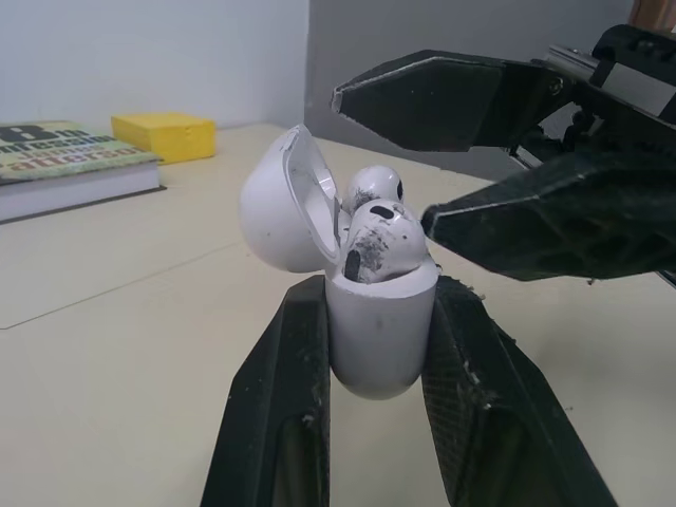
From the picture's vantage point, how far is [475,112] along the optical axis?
124 mm

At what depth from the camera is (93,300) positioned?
263 mm

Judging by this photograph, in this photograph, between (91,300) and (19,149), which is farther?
(19,149)

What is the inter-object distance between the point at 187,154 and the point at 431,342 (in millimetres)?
559

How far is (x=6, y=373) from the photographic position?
0.20m

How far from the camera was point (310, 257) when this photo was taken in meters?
0.07

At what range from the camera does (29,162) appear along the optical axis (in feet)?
1.31

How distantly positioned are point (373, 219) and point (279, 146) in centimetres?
2.4

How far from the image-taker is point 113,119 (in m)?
0.58

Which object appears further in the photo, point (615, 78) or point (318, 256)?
point (615, 78)

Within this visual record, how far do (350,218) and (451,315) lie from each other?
0.087 feet

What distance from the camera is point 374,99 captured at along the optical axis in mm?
105

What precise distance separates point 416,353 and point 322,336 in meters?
0.02

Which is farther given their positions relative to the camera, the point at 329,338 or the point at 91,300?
the point at 91,300

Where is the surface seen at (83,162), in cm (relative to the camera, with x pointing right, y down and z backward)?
(-25.8, -9.5, -41.3)

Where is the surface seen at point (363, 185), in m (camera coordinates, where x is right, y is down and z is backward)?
(0.005, -0.015, -0.085)

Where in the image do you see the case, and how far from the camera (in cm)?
(382,337), 7.1 cm

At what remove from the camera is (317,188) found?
82 millimetres
